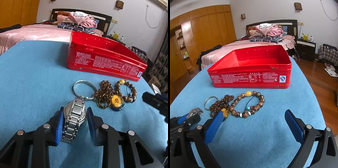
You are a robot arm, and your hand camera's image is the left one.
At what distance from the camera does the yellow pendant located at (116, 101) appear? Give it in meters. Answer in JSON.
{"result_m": 0.155}
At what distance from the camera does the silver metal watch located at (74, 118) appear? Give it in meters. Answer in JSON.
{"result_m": 0.099}
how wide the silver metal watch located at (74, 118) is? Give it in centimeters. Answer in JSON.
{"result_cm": 2.5}
